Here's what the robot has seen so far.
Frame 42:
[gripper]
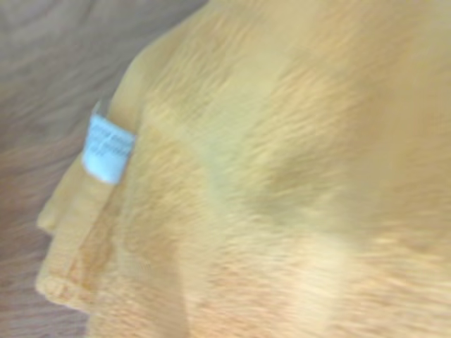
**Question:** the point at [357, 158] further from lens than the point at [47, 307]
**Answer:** no

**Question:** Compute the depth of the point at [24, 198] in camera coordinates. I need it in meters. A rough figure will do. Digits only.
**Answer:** 0.20

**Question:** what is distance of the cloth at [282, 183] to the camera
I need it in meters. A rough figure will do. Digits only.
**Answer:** 0.14

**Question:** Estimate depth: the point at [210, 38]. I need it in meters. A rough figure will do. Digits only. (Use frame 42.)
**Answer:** 0.15

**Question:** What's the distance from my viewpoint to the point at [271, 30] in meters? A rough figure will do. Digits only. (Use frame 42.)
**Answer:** 0.14

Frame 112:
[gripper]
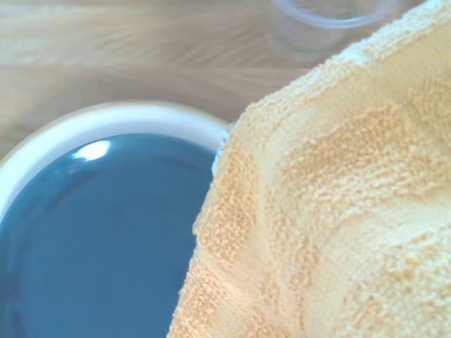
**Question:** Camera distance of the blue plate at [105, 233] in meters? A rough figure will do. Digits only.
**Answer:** 0.32

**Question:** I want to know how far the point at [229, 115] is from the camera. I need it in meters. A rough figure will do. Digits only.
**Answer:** 0.34

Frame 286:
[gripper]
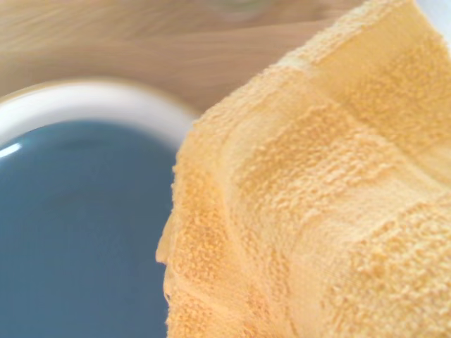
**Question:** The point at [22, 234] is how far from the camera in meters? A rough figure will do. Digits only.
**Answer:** 0.31

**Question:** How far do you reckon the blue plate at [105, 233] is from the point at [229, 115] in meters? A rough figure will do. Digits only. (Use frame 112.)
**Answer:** 0.13

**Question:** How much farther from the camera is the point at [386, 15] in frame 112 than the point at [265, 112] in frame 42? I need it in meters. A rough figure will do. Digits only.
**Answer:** 0.22

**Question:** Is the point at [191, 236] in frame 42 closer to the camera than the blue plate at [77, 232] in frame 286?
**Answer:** yes

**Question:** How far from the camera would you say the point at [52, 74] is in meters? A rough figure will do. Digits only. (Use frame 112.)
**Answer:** 0.34

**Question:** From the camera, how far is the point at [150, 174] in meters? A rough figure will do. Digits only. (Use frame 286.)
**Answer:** 0.32

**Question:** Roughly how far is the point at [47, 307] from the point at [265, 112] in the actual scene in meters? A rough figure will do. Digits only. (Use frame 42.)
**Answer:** 0.14

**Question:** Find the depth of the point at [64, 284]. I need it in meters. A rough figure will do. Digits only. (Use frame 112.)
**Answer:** 0.31

